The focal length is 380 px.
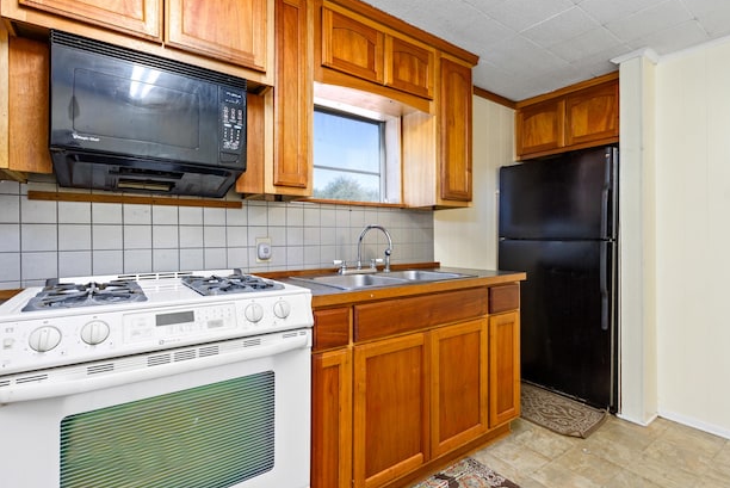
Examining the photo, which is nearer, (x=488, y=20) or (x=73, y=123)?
(x=73, y=123)

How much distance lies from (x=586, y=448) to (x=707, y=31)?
243 centimetres

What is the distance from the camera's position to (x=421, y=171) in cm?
244

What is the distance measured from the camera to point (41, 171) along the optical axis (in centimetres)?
130

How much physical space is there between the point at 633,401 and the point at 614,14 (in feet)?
7.42

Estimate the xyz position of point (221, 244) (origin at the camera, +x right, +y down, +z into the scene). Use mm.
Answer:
(-686, 0, 1831)

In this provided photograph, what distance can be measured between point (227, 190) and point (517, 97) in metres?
2.56

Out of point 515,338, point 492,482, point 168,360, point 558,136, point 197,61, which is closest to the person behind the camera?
point 168,360

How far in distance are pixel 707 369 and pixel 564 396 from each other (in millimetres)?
834

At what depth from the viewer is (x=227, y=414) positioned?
4.04ft

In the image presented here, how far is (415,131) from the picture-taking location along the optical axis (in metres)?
2.47

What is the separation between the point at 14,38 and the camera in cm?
125

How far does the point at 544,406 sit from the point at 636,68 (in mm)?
2270

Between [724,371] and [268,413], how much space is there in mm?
2638

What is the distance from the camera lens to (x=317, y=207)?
216 cm

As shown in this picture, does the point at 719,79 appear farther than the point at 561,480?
Yes

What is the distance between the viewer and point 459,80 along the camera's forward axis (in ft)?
8.08

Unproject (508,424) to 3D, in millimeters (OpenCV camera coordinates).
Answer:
(849, 1064, 2275)

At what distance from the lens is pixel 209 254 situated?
1795 millimetres

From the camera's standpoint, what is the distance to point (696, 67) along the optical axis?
2.40 metres

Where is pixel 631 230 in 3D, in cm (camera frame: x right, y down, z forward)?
(170, -8, 247)

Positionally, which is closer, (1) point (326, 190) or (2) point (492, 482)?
(2) point (492, 482)

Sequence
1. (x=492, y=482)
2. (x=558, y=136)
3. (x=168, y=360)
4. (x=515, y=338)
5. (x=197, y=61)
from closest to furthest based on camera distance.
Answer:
(x=168, y=360) < (x=197, y=61) < (x=492, y=482) < (x=515, y=338) < (x=558, y=136)
